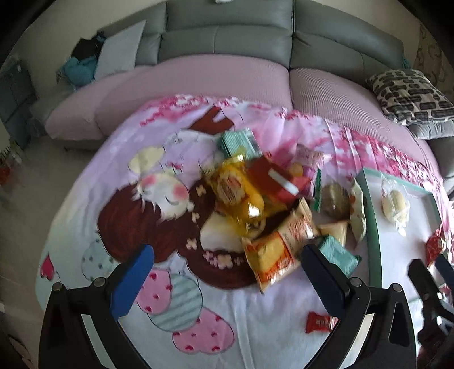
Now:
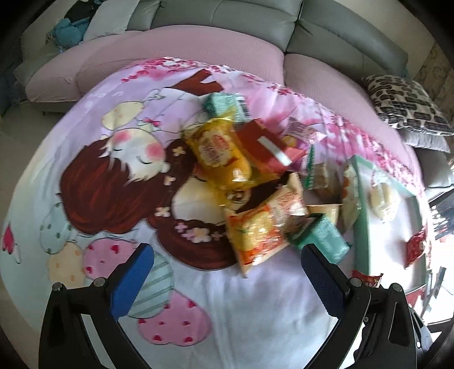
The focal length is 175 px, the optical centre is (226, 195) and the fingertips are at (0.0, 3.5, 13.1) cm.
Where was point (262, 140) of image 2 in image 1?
[271, 174]
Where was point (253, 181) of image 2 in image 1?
[266, 212]
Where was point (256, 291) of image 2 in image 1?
[274, 305]
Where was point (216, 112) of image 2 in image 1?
[229, 152]
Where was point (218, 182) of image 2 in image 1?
[236, 217]
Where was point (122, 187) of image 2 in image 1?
[155, 226]
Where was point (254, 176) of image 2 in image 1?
[266, 208]
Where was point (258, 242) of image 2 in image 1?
[273, 264]
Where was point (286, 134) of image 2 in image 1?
[294, 162]
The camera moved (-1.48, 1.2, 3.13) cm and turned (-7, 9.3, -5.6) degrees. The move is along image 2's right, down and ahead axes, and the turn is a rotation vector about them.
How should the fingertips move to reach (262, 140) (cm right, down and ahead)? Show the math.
In image 1: (271, 174)
Lens distortion: small
Without the rotation = (271, 174) rotated by (7, -9.3, 5.6) degrees = (245, 156)
Parallax in x = 245 - 262 = -17 px
Pixels from centre = 245 - 226 = 19 px
Depth = (focal length * move right - pixels from centre * move ahead) / parallax = (175 * (-1.48) - 19 * 3.13) / (-17) = (-259 - 59.47) / (-17) = -318.47 / (-17) = 18.7 cm
Right of the camera ≈ 4.1 cm
Down from the camera ≈ -6.2 cm
Offset = (right, down, depth) - fingertips = (4.1, -6.2, 18.7) - (0.0, 3.5, 13.1) = (4.1, -9.7, 5.6) cm
Between the fingers? no
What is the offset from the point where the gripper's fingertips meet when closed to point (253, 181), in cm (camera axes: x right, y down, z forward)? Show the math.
In image 1: (266, 212)
Lens distortion: small
Without the rotation = (266, 212) rotated by (7, -9.3, 5.6) degrees = (236, 193)
Parallax in x = 236 - 253 = -17 px
Pixels from centre = 236 - 226 = 10 px
Depth = (focal length * move right - pixels from centre * move ahead) / parallax = (175 * (-1.48) - 10 * 3.13) / (-17) = (-259 - 31.3) / (-17) = -290.3 / (-17) = 17.1 cm
Right of the camera = (x - centre x) * depth / focal length = (253 - 226) * 17.1 / 175 = 2.6 cm
Down from the camera = (y - centre y) * depth / focal length = (181 - 195) * 17.1 / 175 = -1.4 cm
Offset = (right, down, depth) - fingertips = (2.6, -1.4, 17.1) - (0.0, 3.5, 13.1) = (2.6, -4.9, 4.0) cm
Between the fingers? no
